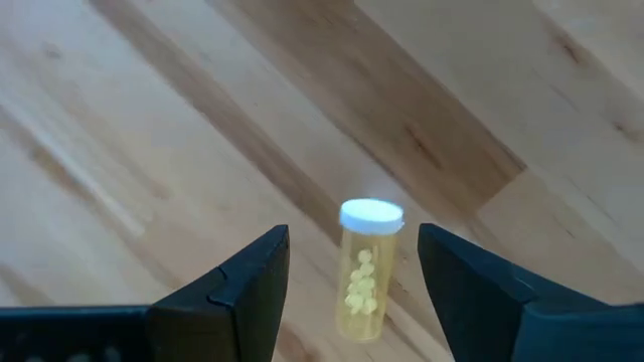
The overall length of the white cap works out to 1.2 inches.
The white cap is approximately 0.7 inches in width.
From the yellow medicine bottle seen at (362, 282) to the white cap seen at (371, 213) it is 1.5 inches.
